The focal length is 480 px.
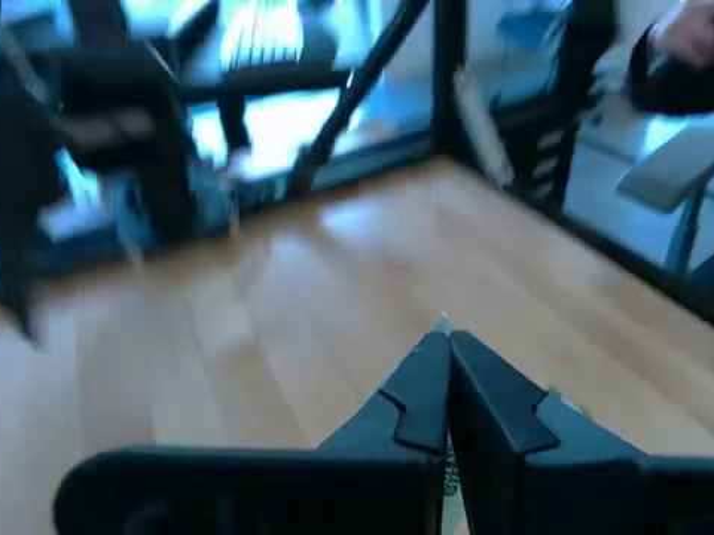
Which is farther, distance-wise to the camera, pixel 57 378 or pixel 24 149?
pixel 57 378

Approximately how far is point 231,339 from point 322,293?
0.303 ft

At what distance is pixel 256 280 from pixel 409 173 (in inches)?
10.59

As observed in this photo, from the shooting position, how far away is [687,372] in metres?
0.34

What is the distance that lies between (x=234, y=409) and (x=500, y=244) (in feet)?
0.99

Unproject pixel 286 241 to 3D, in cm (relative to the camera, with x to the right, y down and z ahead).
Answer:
(-7.7, -2.8, 53.7)

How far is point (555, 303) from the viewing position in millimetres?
415

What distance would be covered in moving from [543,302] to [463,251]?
0.10 m

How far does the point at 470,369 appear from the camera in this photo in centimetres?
8.2

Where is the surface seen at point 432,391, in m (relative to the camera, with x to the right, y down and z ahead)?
(0.012, 0.019, 0.073)

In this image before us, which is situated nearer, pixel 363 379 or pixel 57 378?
pixel 363 379

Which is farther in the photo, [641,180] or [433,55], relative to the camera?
[641,180]

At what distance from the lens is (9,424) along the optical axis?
375 mm

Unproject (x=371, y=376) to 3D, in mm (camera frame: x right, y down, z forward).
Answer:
(12, 85, 375)

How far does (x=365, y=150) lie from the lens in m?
0.64

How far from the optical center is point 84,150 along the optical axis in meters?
0.23

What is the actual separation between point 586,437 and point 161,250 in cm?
54.5

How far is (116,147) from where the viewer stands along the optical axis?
9.18 inches

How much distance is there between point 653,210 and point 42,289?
30.82 inches

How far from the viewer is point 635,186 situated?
2.322 feet

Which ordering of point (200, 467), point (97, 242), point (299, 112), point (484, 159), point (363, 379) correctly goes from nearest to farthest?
point (200, 467) → point (363, 379) → point (97, 242) → point (484, 159) → point (299, 112)

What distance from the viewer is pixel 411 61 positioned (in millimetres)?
593

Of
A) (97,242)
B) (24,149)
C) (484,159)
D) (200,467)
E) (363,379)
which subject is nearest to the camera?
(200,467)
